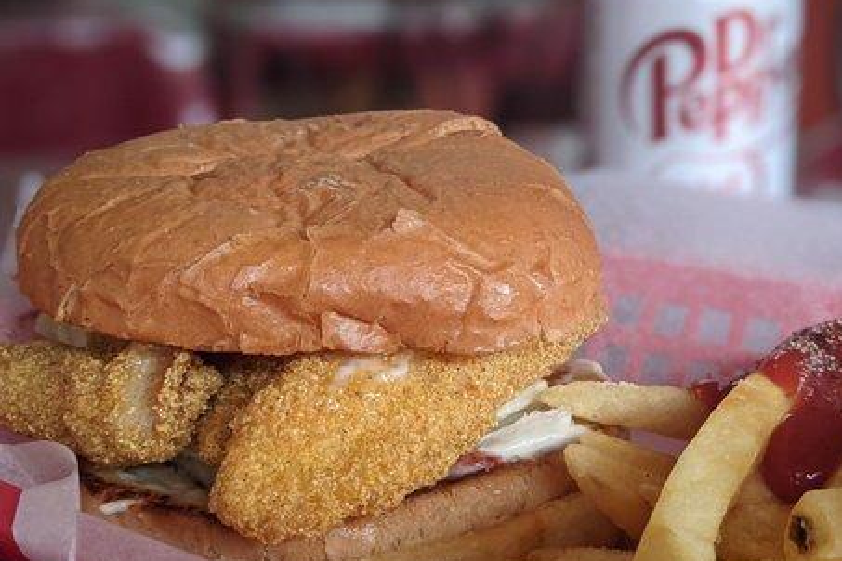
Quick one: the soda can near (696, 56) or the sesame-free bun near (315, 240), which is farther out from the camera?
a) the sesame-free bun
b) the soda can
b)

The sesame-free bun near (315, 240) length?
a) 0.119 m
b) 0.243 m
a)

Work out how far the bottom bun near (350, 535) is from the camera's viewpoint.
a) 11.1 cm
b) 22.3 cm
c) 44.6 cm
c)

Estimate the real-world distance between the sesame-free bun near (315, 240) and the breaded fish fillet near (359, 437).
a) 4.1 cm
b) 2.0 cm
a)

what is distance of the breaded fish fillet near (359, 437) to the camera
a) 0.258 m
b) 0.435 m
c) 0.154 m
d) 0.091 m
b)

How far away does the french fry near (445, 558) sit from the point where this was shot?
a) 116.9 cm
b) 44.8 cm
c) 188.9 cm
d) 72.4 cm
b)

